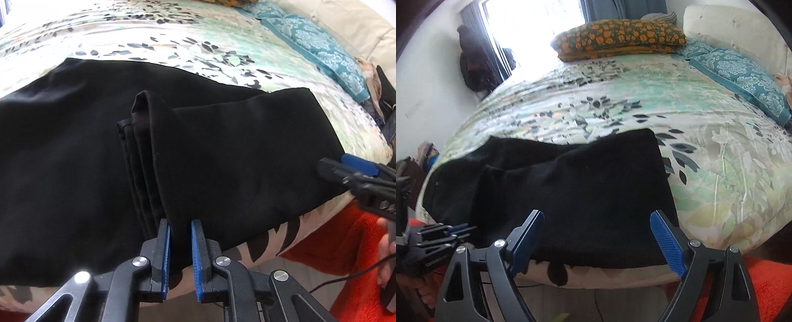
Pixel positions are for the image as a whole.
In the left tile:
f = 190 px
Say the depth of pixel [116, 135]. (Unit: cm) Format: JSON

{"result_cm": 15.9}

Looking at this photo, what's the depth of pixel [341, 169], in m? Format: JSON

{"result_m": 0.154}

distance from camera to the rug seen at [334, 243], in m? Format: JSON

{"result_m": 0.280}

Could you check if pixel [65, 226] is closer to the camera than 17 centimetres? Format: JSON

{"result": true}

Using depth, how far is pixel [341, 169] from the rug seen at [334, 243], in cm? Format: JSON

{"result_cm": 23.8}

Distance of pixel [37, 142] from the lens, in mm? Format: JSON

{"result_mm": 131}

